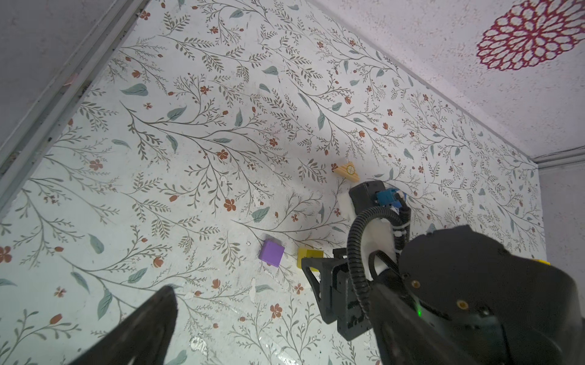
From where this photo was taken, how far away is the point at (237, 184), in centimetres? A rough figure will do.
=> Approximately 33 centimetres.
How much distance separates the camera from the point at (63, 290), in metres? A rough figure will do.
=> Close to 0.24 metres.
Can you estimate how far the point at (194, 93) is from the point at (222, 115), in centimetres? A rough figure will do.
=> Just about 5 centimetres.
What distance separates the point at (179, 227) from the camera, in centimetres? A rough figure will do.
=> 29 centimetres, roughly.
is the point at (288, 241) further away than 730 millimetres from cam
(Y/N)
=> N
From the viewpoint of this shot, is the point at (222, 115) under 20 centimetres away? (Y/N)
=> N
